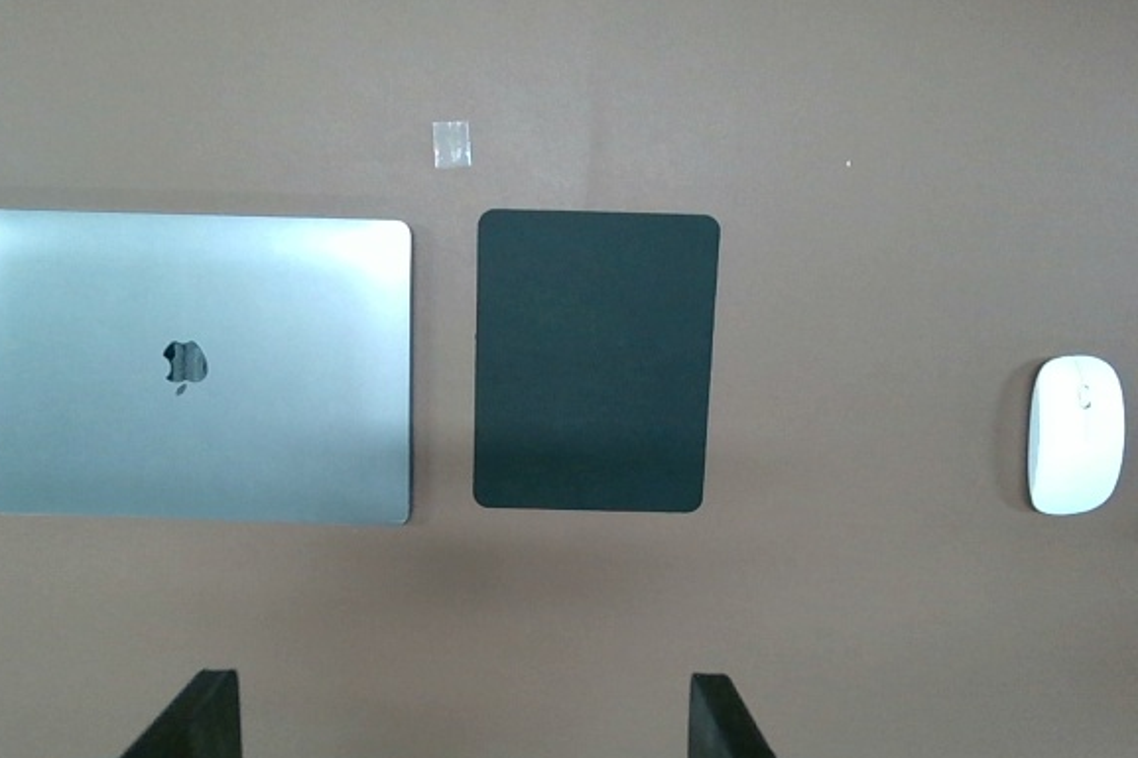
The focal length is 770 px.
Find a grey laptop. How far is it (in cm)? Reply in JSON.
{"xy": [182, 365], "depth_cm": 52.3}
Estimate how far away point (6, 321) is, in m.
0.52
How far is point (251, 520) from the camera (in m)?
0.54
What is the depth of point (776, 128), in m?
0.51
